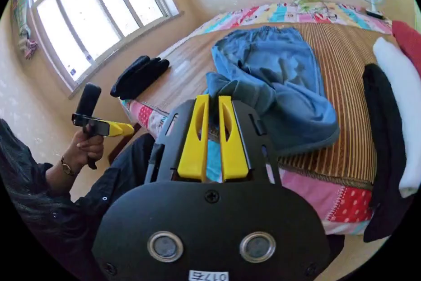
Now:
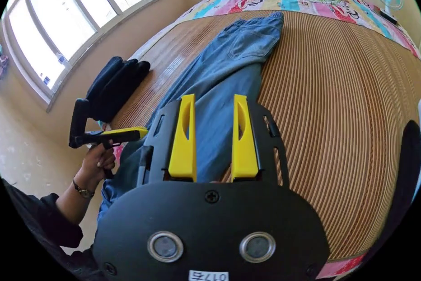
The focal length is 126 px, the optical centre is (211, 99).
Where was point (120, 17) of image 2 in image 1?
[142, 29]
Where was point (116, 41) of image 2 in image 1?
[138, 50]
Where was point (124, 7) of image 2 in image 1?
[146, 21]
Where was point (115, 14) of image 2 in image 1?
[138, 27]
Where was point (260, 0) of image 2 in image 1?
[255, 17]
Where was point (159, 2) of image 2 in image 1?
[175, 20]
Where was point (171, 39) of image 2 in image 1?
[185, 48]
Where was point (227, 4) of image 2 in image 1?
[230, 21]
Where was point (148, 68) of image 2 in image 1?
[167, 65]
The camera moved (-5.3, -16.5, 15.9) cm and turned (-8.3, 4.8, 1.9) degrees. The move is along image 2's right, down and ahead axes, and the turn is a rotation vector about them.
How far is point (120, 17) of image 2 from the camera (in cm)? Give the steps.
Same point in image 1: (142, 29)
Lens distortion: too large to triangulate
Depth by eye ≈ 100.4 cm
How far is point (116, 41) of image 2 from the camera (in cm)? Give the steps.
Same point in image 1: (138, 50)
Lens distortion: too large to triangulate
Depth by eye ≈ 99.6 cm
